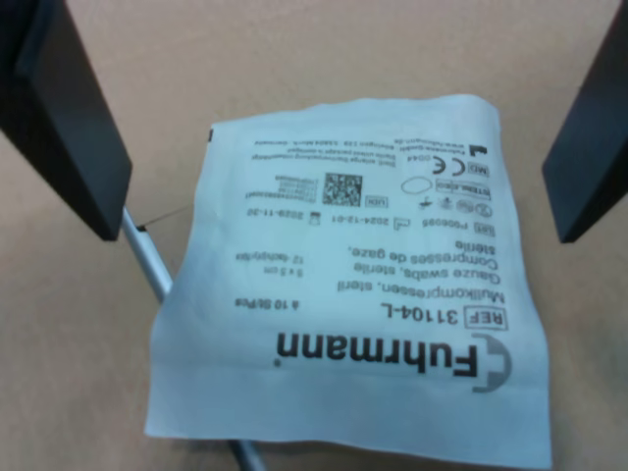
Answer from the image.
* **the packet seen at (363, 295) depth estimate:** 0.114m
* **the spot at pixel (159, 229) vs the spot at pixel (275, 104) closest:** The spot at pixel (159, 229)
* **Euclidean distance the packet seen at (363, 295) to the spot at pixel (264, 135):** 0.050m
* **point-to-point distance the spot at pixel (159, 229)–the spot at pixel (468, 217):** 0.083m
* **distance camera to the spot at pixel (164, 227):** 0.165m
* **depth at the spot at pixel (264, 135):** 0.142m
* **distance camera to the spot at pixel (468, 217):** 0.126m
